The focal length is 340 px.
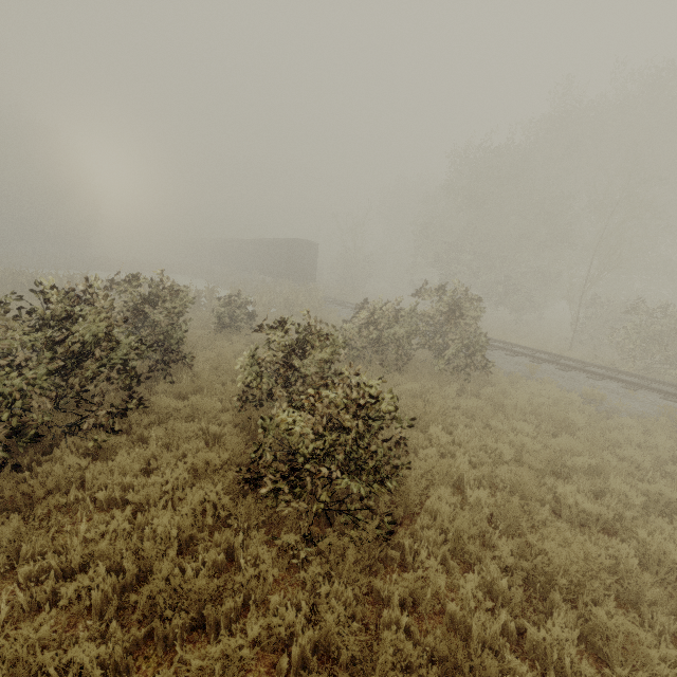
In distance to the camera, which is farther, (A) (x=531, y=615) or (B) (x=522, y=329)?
(B) (x=522, y=329)

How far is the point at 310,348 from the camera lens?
749 centimetres

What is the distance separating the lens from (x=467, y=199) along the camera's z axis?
23.7 metres

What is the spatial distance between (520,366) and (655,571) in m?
9.78

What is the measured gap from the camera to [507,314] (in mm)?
33375

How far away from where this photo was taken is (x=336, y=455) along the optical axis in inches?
218

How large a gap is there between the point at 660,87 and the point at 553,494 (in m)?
31.2

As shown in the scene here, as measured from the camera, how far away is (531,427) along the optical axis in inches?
328

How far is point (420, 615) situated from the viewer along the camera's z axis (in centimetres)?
393

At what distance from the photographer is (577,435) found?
8.29 meters

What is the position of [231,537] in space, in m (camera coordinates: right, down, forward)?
(-1.41, 2.61, 4.44)

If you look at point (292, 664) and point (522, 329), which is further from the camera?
point (522, 329)

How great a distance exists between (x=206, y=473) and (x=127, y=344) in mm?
2964

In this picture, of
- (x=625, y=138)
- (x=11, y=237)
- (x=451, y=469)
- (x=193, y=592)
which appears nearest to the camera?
(x=193, y=592)

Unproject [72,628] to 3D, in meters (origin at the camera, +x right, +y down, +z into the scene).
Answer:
(-2.74, 2.99, 3.49)

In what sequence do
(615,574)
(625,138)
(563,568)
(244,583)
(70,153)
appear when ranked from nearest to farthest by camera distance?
1. (244,583)
2. (563,568)
3. (615,574)
4. (625,138)
5. (70,153)

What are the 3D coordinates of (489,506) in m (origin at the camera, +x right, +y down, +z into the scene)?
(2.43, 2.70, 5.45)

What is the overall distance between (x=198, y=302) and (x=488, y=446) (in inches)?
716

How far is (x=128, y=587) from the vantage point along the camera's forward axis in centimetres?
380

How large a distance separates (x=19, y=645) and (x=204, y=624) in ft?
5.12
